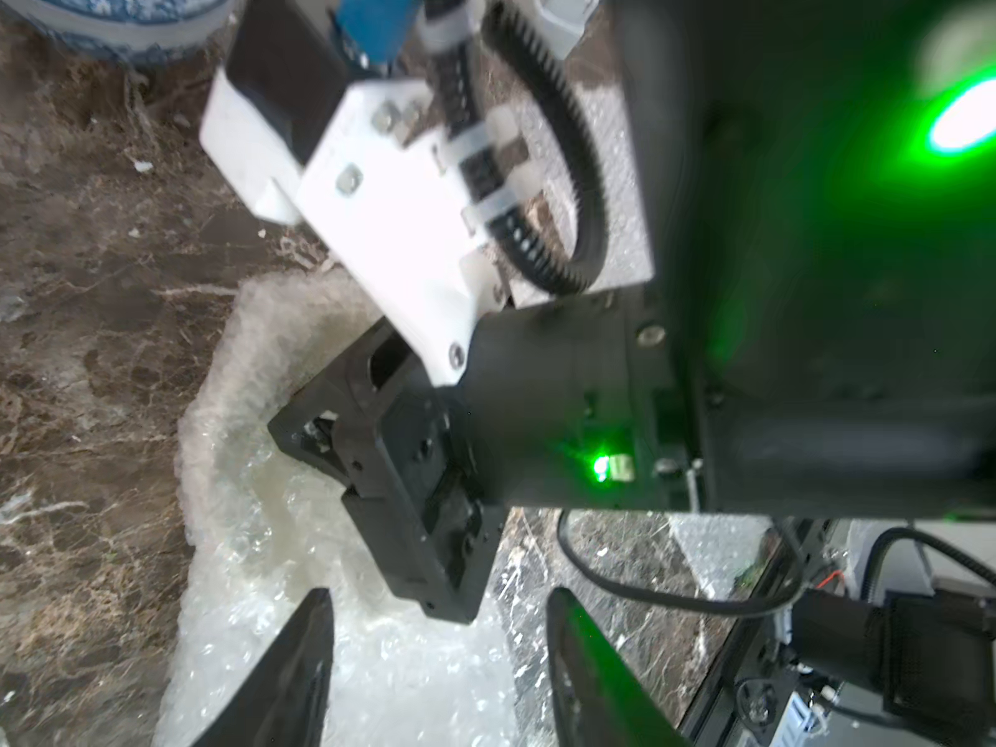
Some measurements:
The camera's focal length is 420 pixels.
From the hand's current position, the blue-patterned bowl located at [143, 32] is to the left.
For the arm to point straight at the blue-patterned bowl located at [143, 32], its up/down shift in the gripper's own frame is 4.9 in up.
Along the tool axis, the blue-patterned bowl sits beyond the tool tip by 5.2 in.
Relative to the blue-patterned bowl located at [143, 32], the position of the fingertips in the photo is lower.
